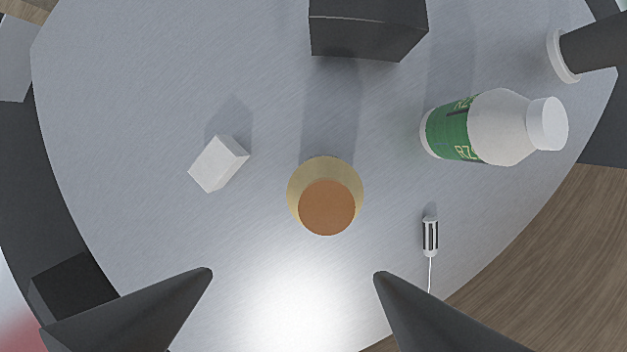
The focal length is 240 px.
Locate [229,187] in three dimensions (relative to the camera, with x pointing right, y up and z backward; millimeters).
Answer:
(-87, -12, -242)

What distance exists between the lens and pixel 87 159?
24.4 centimetres

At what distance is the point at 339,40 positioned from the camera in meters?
0.184

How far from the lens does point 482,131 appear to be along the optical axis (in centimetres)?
12.7

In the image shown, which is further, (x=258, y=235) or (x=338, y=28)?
(x=258, y=235)

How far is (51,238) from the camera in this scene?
1089mm

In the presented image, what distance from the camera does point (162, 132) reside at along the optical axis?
9.34 inches

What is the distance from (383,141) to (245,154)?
0.444 ft

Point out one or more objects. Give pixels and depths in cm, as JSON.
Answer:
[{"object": "block", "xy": [217, 162], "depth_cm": 20.0}, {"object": "box", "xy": [366, 27], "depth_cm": 15.6}, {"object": "screwdriver", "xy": [430, 241], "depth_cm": 22.6}, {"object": "bottle", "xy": [324, 196], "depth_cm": 12.4}]

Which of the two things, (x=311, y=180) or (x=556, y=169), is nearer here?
(x=311, y=180)

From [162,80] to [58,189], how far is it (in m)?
1.830

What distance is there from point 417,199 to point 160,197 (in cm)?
29.0

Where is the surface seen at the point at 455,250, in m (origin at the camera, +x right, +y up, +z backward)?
(0.168, -0.089, -0.244)

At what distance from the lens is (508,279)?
1.429 ft

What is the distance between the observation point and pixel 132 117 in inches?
9.29

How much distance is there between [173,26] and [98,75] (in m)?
0.144

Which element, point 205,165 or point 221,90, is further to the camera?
point 221,90

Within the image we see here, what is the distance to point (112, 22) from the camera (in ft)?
0.721
